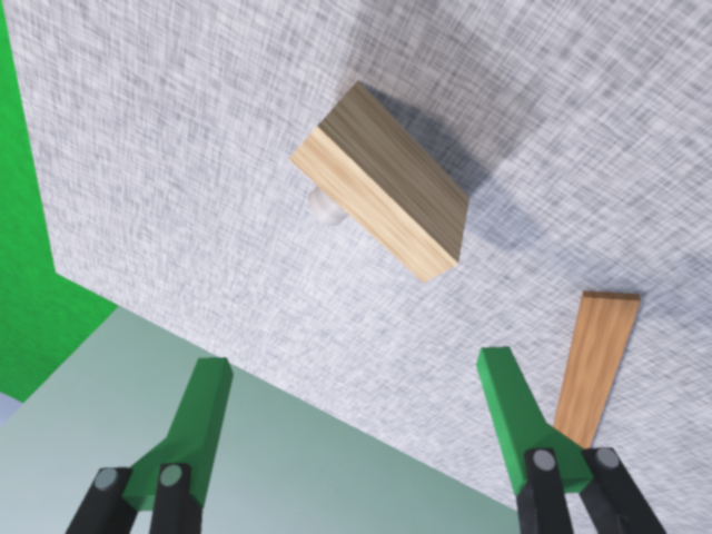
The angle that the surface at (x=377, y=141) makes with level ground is 90°.
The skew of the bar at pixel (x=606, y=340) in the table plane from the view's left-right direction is 79°.
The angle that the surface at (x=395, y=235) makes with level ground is 0°.
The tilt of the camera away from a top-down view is 45°.
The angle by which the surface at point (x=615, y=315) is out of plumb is 90°.
